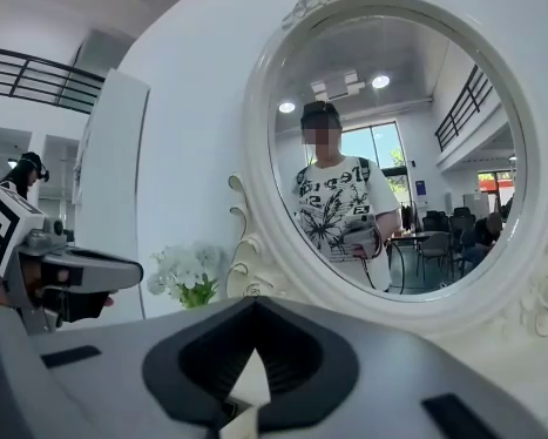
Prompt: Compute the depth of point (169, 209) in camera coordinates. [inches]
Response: Roughly 21.5 inches from the viewpoint.

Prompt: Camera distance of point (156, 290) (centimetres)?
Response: 28.1 centimetres from the camera.

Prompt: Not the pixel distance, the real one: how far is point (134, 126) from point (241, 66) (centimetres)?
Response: Roughly 68.1 centimetres in a straight line.

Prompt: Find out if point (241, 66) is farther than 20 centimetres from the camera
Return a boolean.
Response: True

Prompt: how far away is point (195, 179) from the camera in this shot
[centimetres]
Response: That's 47.7 centimetres.

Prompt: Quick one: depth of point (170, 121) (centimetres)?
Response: Depth: 55.9 centimetres.

